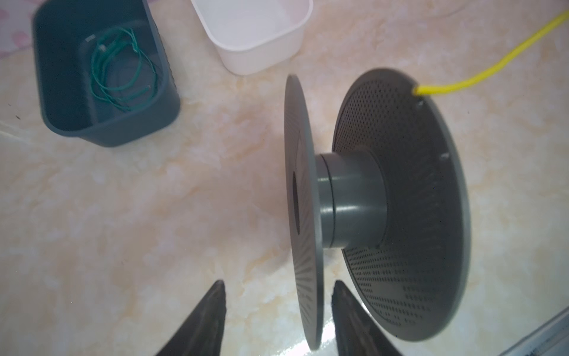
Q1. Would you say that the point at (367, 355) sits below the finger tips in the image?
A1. yes

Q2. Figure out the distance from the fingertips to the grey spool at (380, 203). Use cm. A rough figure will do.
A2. 9cm

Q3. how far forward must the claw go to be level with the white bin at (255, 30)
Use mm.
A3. 375mm

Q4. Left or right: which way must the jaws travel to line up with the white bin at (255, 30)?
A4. left

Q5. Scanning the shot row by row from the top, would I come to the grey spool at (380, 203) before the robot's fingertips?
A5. yes

